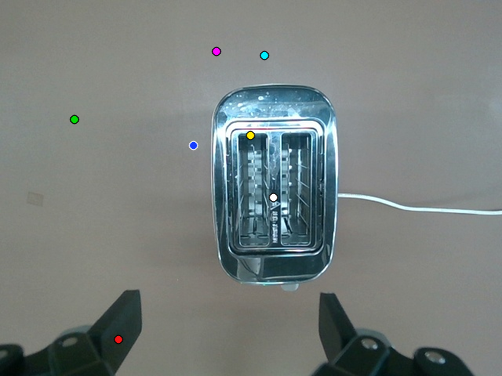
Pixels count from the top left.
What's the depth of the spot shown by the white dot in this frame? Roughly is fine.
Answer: 0.38 meters
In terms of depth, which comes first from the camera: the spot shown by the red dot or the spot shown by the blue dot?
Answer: the spot shown by the red dot
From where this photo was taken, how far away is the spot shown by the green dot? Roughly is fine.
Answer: 0.54 meters
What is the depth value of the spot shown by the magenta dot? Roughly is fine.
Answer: 0.53 meters
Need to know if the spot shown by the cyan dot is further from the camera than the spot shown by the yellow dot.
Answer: yes
